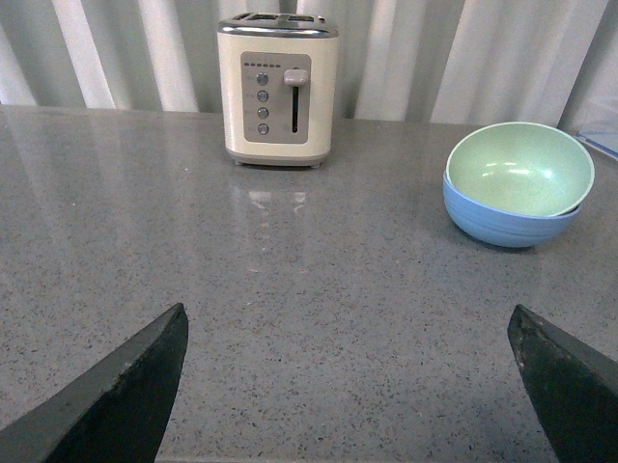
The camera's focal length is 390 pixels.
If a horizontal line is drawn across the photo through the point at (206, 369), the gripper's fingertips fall above it.
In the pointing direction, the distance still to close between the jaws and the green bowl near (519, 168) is 34cm.
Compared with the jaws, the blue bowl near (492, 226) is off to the right.
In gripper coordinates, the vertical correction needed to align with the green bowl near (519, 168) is 8cm down.
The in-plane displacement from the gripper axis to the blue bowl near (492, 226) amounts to 17cm right and 10cm down.
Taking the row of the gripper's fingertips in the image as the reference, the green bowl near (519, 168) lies above it.
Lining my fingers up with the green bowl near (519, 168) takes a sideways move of 23cm right.
